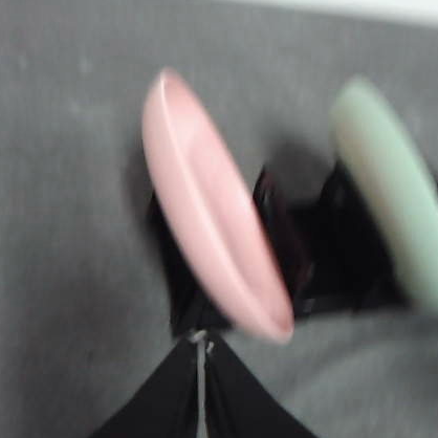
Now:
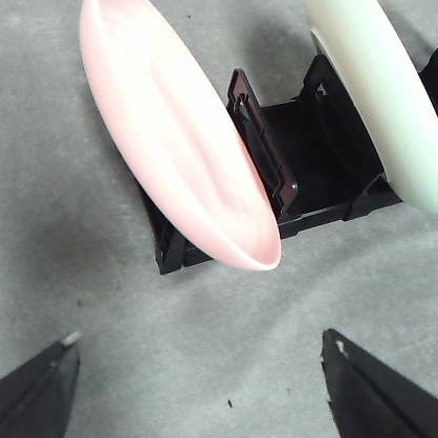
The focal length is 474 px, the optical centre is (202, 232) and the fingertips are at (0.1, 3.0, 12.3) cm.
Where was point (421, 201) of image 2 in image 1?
[430, 300]
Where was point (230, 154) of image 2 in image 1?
[254, 236]
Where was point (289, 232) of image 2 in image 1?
[302, 311]
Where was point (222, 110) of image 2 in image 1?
[251, 200]
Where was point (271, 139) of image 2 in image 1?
[291, 228]
